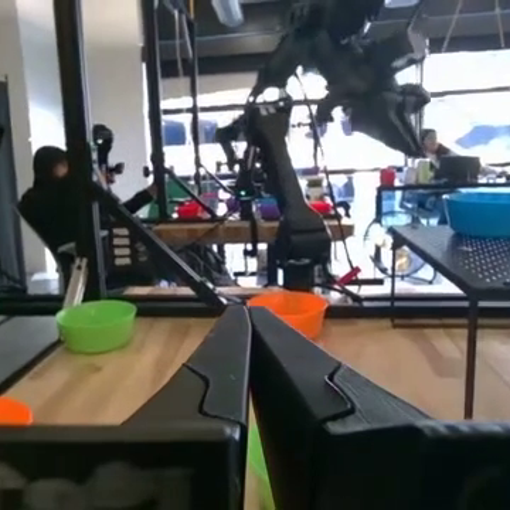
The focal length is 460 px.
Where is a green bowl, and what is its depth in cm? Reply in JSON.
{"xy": [94, 323], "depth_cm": 71.7}
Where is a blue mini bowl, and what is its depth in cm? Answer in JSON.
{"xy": [488, 213], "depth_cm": 56.4}
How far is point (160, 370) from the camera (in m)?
0.598
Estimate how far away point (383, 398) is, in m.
0.065
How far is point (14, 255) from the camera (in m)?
3.471
